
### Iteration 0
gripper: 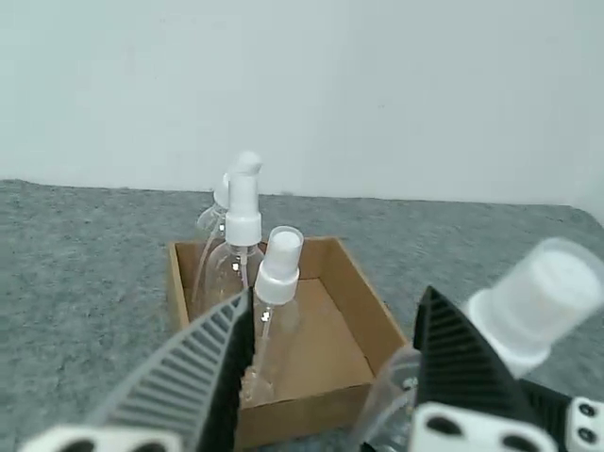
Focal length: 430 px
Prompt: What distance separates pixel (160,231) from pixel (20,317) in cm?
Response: Somewhere around 15.7 cm.

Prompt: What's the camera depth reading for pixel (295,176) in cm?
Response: Pixel (295,176) sits about 59.4 cm away.


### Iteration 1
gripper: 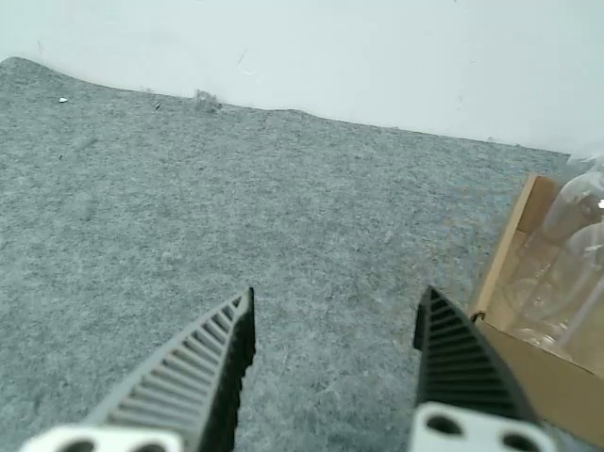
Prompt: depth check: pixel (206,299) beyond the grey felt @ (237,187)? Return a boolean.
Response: false

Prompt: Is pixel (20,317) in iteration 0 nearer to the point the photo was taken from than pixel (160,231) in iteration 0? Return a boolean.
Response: true


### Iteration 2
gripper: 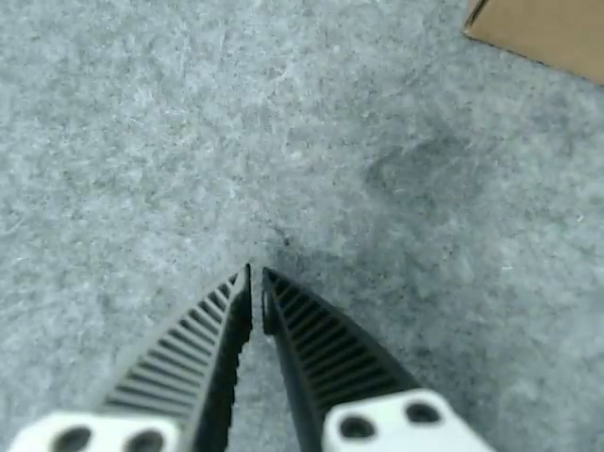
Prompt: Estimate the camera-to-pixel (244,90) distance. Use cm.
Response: I'd estimate 16.4 cm.

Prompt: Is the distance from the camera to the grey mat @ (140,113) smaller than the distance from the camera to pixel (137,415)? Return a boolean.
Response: false

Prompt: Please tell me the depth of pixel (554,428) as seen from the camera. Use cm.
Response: Close to 15.4 cm.


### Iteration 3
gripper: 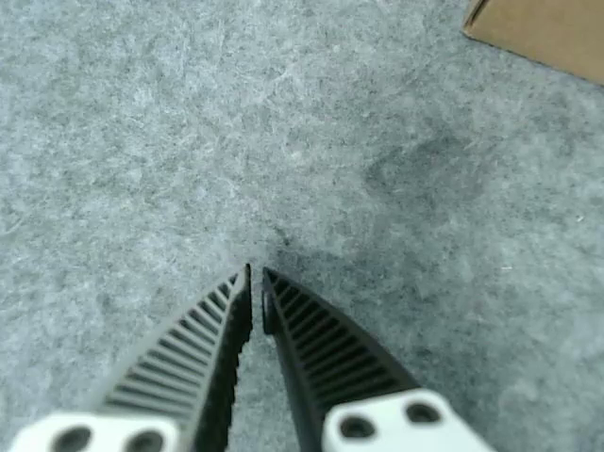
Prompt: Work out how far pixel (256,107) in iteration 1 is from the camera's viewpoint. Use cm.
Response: Somewhere near 48.6 cm.

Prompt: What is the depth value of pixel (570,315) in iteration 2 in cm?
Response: It's about 15.7 cm away.

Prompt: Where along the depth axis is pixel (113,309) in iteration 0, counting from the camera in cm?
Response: The camera is 38.5 cm from pixel (113,309) in iteration 0.

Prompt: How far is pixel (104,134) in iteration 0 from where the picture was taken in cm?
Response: Close to 49.6 cm.

